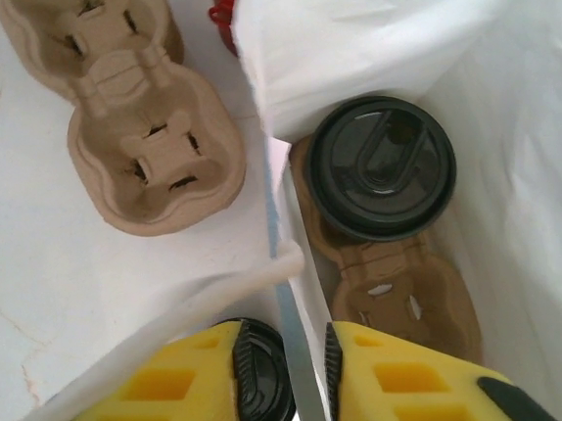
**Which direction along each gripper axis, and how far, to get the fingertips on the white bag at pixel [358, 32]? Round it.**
right 3 cm, then up 6 cm, then forward 10 cm

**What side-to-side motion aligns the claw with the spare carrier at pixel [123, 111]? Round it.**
left 11 cm

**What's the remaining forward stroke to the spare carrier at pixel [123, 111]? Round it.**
19 cm

